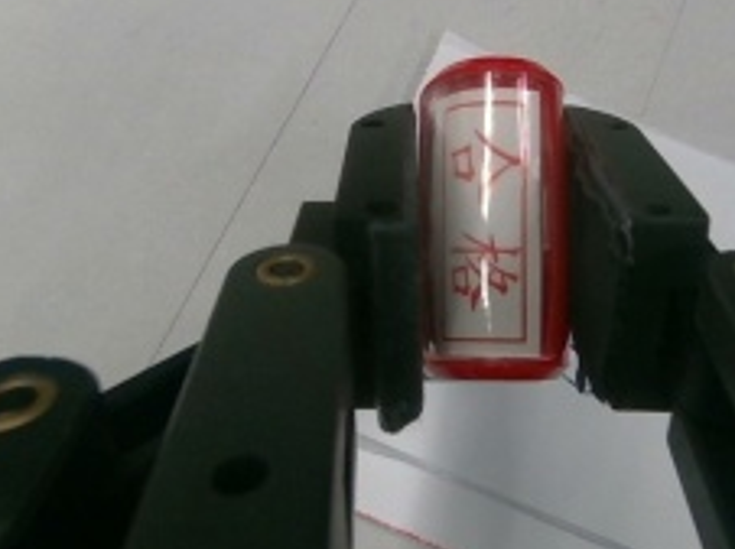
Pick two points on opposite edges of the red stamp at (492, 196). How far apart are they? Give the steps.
True size ≈ 4.7 cm
Edges: (492, 56), (492, 378)
Size in pixels = 378 − 56 = 322 px
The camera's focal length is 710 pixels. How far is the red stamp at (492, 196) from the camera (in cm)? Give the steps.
Distance from the camera = focal length × true size ÷ size in pixels = 710 × 4.7 ÷ 322 = 10.4 cm
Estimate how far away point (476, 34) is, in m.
0.209
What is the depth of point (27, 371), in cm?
6.6
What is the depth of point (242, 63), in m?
0.203
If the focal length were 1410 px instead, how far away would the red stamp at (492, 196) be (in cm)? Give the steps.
Distance from the camera = focal length × true size ÷ size in pixels = 1410 × 4.7 ÷ 322 = 20.6 cm
